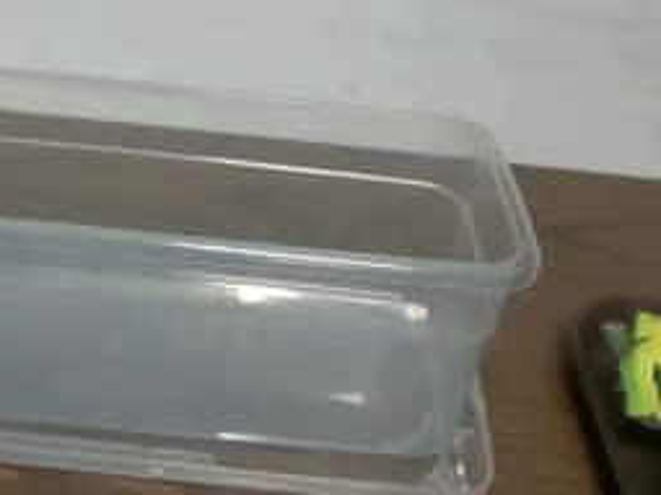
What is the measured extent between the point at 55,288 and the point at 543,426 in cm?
21.9

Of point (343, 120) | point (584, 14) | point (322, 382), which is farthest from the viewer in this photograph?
point (584, 14)

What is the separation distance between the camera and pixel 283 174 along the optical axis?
1.275 feet

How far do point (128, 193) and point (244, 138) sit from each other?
2.52 inches

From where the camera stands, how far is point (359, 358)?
310 millimetres

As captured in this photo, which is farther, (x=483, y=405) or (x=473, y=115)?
(x=473, y=115)

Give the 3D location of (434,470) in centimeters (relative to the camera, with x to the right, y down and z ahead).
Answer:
(4.1, 9.0, 33.7)

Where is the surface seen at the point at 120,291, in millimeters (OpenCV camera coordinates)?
(-73, 15, 290)

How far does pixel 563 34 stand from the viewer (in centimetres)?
58.3

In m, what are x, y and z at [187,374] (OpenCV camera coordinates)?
(-0.054, 0.048, 0.315)

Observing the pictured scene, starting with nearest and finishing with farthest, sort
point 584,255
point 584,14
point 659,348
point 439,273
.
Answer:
point 439,273
point 659,348
point 584,255
point 584,14

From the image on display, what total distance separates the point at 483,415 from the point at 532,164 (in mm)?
314

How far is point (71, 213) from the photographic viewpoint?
0.402m

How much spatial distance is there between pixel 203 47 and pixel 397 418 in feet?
1.128

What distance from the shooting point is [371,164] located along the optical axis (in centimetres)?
38.0

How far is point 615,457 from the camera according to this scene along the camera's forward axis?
1.123ft

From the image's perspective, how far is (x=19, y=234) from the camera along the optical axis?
27.2 cm

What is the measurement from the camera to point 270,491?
321 mm

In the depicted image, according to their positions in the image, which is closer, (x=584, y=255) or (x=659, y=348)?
(x=659, y=348)

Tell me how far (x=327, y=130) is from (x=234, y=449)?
0.145 m

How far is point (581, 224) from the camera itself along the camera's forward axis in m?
0.558

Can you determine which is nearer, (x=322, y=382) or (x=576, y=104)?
(x=322, y=382)

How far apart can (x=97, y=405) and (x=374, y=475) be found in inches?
4.43
